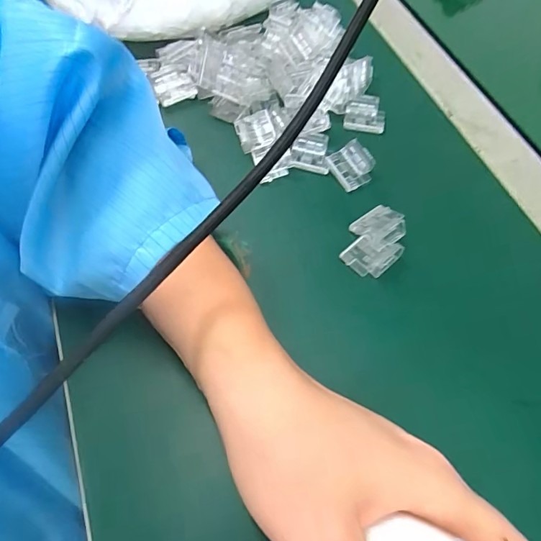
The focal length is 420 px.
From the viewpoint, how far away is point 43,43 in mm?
172

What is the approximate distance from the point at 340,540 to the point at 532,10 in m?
1.06

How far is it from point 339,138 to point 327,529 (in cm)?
24.9

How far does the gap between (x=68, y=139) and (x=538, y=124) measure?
414mm

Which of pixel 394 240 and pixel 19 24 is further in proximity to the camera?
pixel 394 240

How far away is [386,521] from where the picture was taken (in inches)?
5.35

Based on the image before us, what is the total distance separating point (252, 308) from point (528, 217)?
214 millimetres

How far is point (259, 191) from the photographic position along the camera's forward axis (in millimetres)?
276

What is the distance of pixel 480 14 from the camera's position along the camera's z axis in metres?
0.85

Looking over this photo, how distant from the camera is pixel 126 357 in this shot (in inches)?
9.07

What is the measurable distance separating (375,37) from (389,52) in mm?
16

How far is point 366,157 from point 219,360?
7.31 inches

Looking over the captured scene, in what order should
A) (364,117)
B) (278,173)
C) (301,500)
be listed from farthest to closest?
(364,117)
(278,173)
(301,500)

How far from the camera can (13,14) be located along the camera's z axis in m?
0.17

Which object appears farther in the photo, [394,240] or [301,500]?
[394,240]

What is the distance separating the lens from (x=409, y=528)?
0.13m

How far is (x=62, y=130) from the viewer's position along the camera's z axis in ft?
0.59

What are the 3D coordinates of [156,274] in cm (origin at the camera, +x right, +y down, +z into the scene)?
(-4.1, 0.1, 15.1)

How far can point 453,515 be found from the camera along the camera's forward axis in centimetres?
13.5

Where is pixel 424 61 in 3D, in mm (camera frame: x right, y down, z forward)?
(126, -171, 342)

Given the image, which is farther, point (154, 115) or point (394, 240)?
point (394, 240)

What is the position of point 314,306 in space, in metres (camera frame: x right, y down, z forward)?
(0.027, 0.022, 0.252)

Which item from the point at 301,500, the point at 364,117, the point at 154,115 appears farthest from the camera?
the point at 364,117
